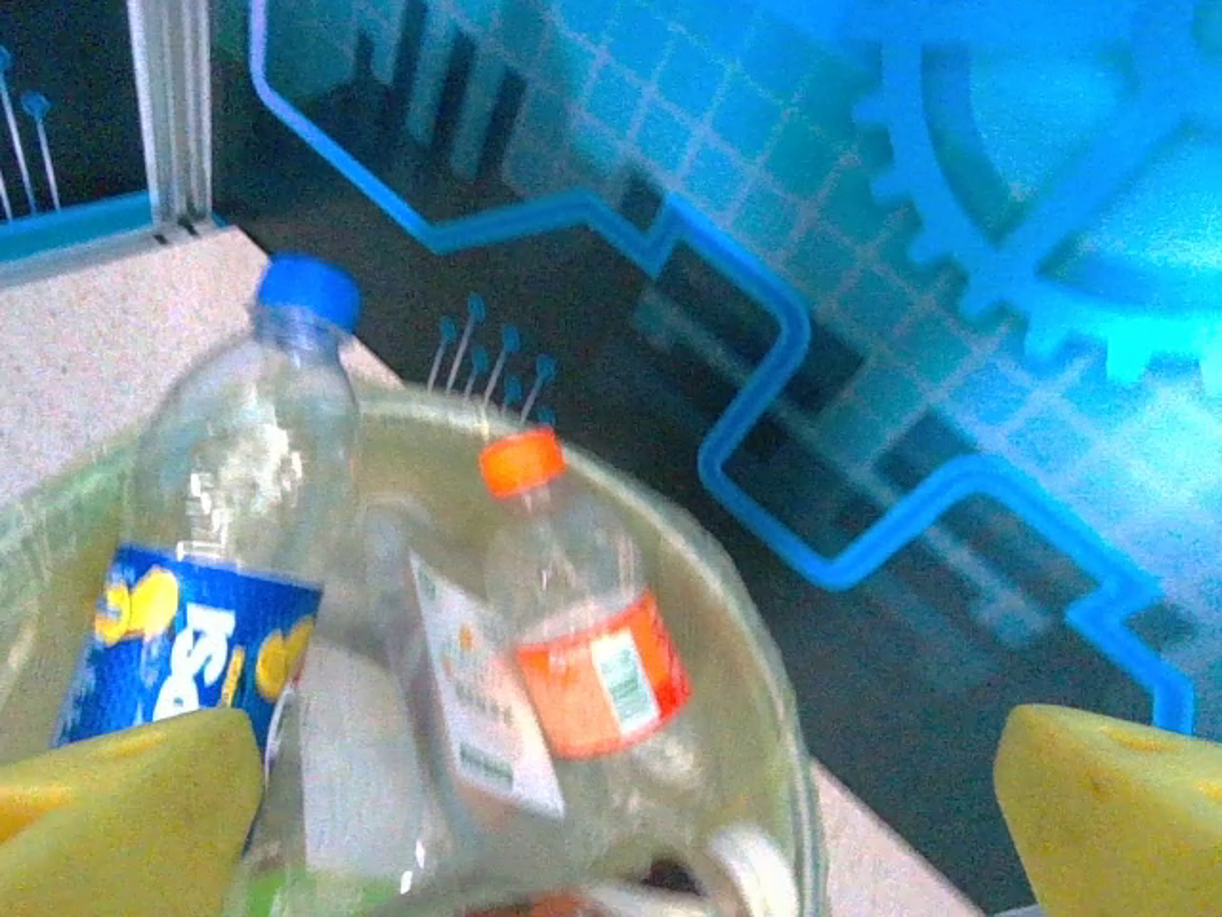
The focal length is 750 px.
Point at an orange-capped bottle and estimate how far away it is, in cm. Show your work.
Position in the image: (585, 631)
Endpoints: (506, 439), (635, 743)
Size in pixels = √((635 − 506)² + (743 − 439)²) = 330 px
Actual size ≈ 11.5 cm
Distance from the camera = focal length × actual size / size in pixels = 750 × 11.5 / 330 = 26.1 cm
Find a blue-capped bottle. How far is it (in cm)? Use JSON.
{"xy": [201, 574], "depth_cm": 19.4}
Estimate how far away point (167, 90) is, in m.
0.625
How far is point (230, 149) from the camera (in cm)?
65.5
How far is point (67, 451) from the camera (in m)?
0.509
